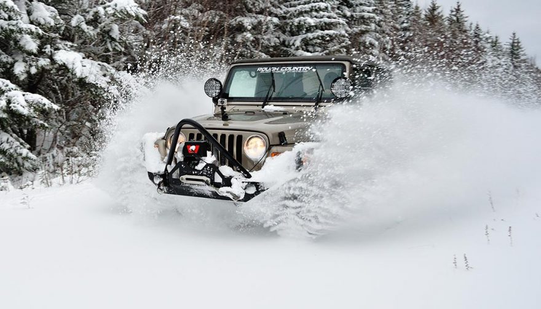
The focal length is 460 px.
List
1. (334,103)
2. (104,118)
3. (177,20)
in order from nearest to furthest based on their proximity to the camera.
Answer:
(334,103)
(104,118)
(177,20)

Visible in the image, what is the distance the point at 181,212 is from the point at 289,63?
2.24m

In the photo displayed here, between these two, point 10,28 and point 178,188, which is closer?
point 178,188

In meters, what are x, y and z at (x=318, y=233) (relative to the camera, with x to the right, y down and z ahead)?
(0.45, 0.74, 4.23)

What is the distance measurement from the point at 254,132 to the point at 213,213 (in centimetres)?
113

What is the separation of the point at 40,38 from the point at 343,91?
705 centimetres

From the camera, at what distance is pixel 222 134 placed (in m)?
4.47

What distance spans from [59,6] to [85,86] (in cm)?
273

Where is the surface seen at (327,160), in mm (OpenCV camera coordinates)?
(534, 52, 4281)

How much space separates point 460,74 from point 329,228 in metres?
7.46

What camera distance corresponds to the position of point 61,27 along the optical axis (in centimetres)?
966

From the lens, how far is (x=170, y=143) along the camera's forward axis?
4859mm

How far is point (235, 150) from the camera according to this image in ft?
14.3

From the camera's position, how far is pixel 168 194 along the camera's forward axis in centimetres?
481

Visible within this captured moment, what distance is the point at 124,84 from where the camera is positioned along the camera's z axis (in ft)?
32.9

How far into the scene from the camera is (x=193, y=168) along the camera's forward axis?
4.24 m

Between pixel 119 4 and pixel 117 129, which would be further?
pixel 119 4

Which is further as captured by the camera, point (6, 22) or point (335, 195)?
point (6, 22)

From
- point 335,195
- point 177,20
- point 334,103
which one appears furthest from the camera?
point 177,20

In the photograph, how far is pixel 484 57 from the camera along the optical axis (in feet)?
85.5

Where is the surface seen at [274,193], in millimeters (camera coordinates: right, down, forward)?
(37, 361, 4184)

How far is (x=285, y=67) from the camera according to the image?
5684mm

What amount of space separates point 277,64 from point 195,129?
1.61 m
